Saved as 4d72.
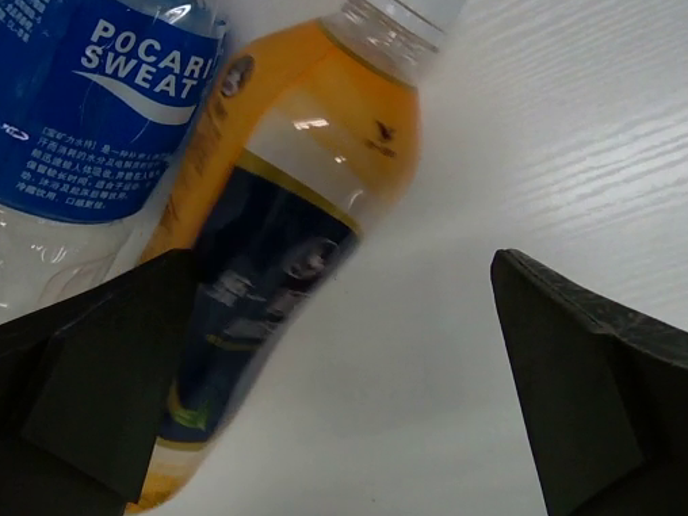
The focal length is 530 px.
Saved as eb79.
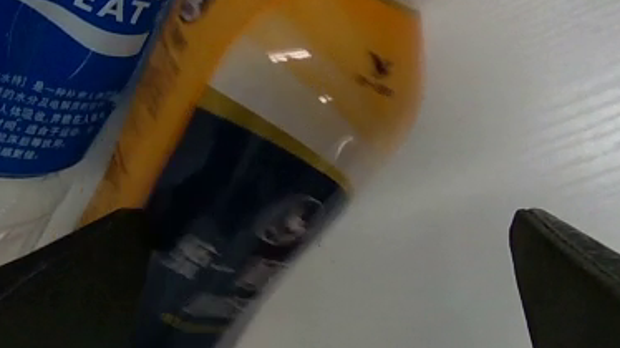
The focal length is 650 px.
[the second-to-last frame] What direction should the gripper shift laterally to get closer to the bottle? Left.
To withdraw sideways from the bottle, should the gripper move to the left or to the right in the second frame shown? Right.
